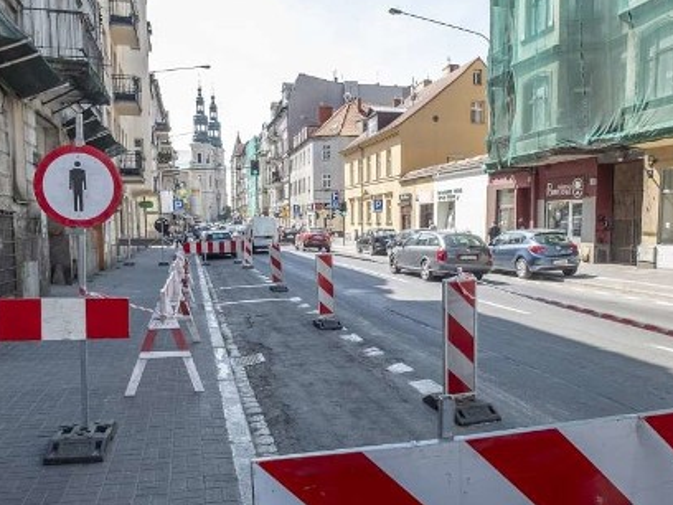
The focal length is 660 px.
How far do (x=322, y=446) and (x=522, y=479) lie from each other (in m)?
3.55

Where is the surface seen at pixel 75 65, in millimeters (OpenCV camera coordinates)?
(-5882, -4187, 15384)

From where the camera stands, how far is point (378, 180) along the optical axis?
2044 inches

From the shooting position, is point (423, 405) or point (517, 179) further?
point (517, 179)

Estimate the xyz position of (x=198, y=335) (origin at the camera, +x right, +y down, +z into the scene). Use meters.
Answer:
(-2.16, 1.34, 10.45)

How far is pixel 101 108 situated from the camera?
25.8 m

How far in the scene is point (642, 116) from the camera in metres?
21.8

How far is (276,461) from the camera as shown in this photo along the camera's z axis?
1.83 m

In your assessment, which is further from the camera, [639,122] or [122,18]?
[122,18]

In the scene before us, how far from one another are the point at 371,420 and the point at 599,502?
4019mm

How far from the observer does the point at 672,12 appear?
2082 cm

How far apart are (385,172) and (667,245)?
3004cm

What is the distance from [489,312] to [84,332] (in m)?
9.14

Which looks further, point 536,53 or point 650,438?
point 536,53

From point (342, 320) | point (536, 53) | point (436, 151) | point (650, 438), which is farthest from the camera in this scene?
point (436, 151)

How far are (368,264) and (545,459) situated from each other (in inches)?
1051

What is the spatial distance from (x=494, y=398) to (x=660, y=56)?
18926 mm

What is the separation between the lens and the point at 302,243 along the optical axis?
4092 centimetres

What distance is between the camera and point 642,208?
2360cm

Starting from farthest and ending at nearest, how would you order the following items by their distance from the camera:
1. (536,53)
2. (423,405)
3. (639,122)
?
(536,53), (639,122), (423,405)

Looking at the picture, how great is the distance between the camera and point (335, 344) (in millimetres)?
9995

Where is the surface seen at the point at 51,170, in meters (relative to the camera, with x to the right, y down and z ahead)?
(-2.36, -0.67, 5.63)

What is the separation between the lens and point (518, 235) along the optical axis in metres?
21.5
